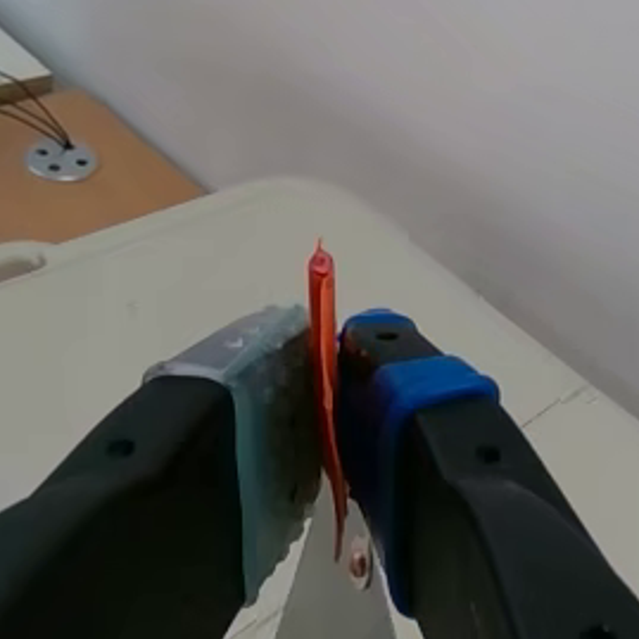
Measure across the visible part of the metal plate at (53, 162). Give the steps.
Actual size ~ 7.4 cm
Edge pixels: (25, 155), (95, 168)
Apparent size = sqrt((95 - 25)**2 + (168 - 155)**2) = 71 px
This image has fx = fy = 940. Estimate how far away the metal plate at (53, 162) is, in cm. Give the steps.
Distance from the camera = focal length * actual size / apparent size = 940 * 7.4 / 71 = 98.0 cm
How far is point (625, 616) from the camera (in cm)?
6.8
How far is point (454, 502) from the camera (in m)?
0.084
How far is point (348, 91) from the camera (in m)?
0.833
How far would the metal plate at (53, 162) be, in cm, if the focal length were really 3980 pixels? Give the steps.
Distance from the camera = focal length * actual size / apparent size = 3980 * 7.4 / 71 = 414.8 cm
